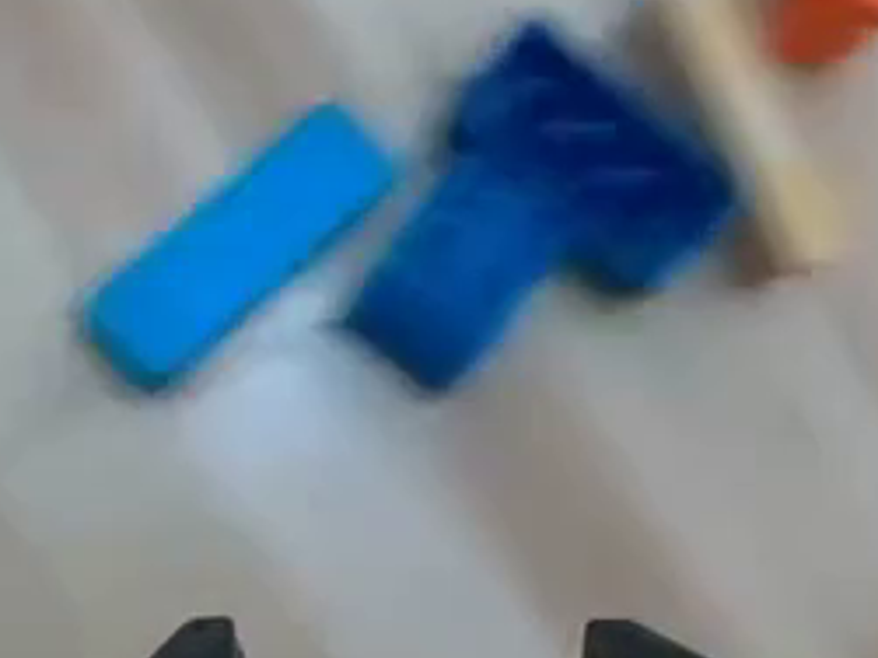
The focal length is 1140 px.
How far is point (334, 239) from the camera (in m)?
0.264
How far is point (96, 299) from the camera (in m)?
0.245
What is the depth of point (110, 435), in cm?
25.9
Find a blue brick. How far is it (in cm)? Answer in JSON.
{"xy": [194, 281], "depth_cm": 24.9}
